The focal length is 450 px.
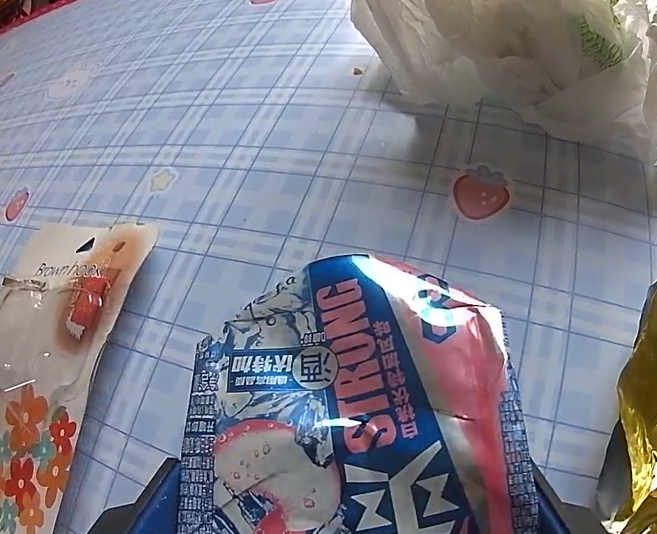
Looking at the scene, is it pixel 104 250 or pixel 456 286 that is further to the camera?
pixel 104 250

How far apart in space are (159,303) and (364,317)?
111 millimetres

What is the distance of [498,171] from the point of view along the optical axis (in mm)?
193

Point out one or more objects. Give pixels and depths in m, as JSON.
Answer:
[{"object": "checked tablecloth", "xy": [273, 158], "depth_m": 0.224}]

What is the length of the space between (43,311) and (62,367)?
36mm

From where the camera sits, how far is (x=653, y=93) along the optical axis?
154mm

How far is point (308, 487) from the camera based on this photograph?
0.325 feet

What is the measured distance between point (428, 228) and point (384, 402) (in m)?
0.09

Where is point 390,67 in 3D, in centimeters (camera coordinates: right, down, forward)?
(3.0, -10.0, 21.0)

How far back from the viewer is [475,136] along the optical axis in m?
0.21

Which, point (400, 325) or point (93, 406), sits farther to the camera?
point (93, 406)

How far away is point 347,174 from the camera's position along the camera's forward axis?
208 mm

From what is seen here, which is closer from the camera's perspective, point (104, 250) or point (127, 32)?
point (104, 250)

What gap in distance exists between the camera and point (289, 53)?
0.28 meters

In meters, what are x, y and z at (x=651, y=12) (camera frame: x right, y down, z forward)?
(0.147, -0.129, 0.148)

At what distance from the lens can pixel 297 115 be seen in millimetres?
238

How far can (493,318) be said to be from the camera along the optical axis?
11.4 centimetres

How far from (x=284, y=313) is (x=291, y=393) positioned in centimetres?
2.5
